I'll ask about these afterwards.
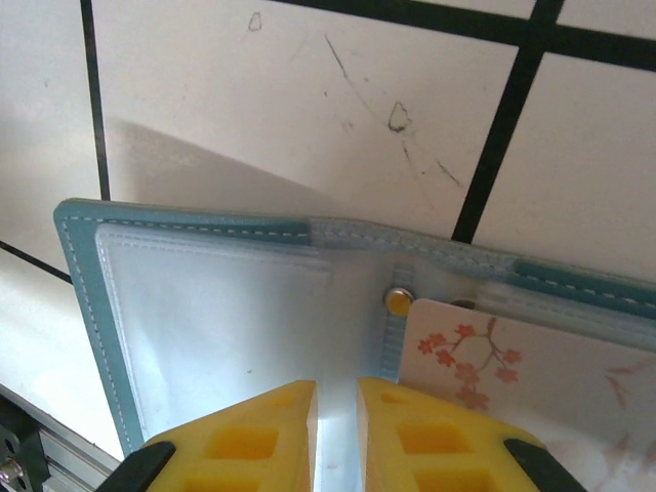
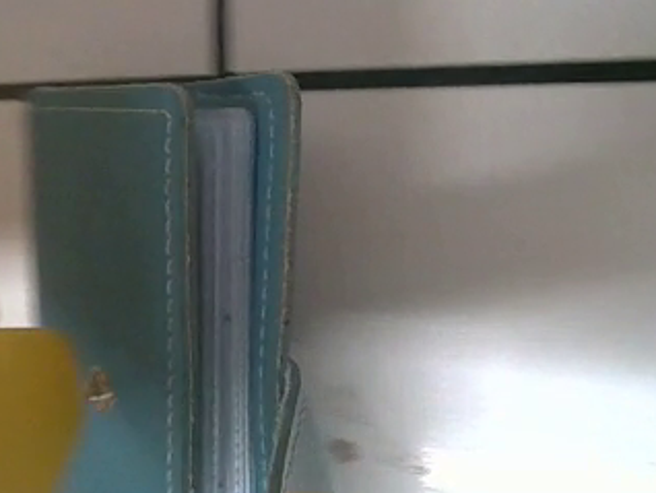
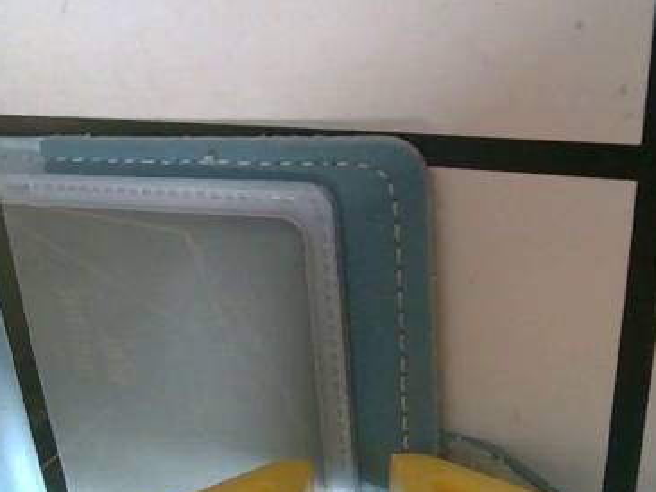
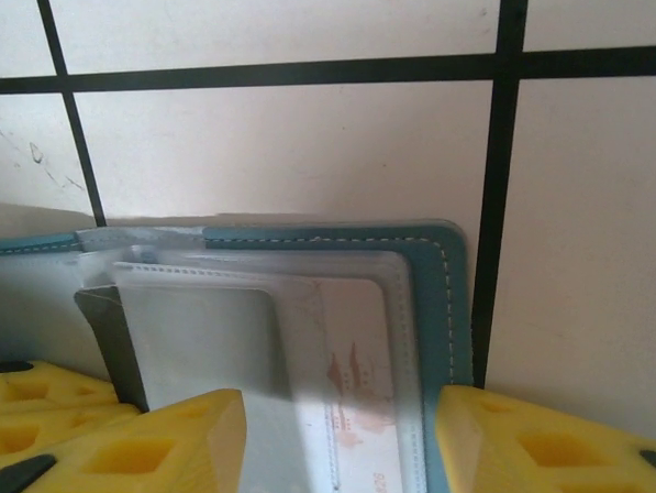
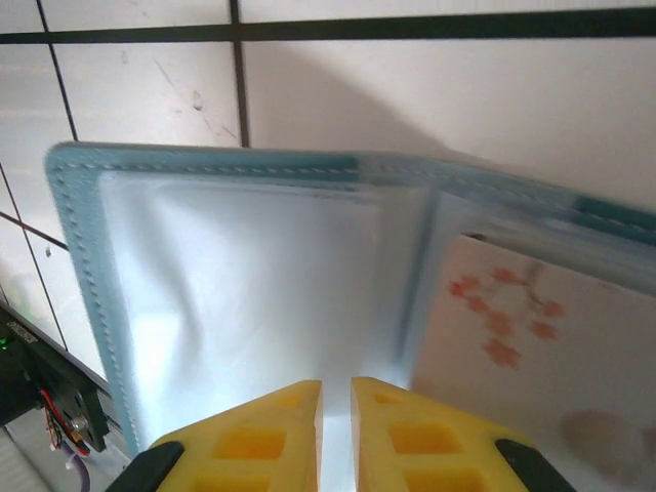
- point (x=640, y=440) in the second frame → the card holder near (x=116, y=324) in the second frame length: 9 cm
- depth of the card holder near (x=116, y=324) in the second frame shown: 13 cm
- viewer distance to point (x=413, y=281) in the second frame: 16 cm
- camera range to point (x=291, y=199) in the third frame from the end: 9 cm
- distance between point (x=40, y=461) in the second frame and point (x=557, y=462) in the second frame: 9 cm
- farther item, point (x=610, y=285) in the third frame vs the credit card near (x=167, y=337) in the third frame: the credit card near (x=167, y=337) in the third frame
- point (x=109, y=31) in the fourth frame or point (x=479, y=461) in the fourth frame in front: point (x=479, y=461) in the fourth frame
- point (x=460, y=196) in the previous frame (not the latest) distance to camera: 8 cm
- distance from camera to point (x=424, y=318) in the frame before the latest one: 9 cm
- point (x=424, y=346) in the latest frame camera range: 8 cm
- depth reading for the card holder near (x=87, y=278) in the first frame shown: 10 cm
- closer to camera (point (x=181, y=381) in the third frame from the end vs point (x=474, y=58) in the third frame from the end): point (x=474, y=58) in the third frame from the end
